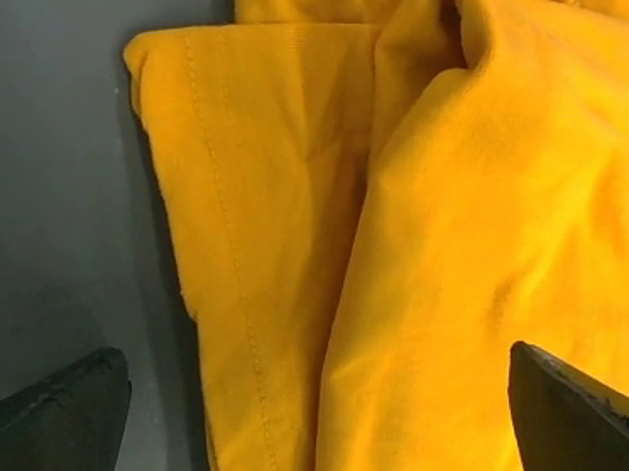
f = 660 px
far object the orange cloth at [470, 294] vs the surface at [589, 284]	The surface at [589, 284].
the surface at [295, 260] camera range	0.151 metres.
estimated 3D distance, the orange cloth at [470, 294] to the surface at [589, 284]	0.048 metres.
